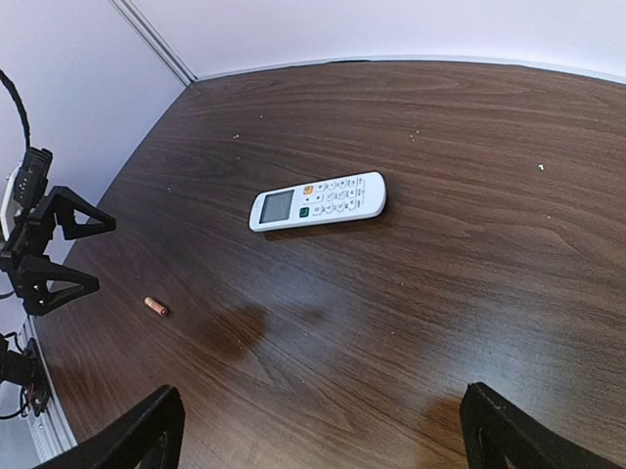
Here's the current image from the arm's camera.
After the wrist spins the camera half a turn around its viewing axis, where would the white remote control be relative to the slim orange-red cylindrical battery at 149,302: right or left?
Left.
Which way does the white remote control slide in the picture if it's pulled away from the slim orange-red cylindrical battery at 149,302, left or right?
Right.
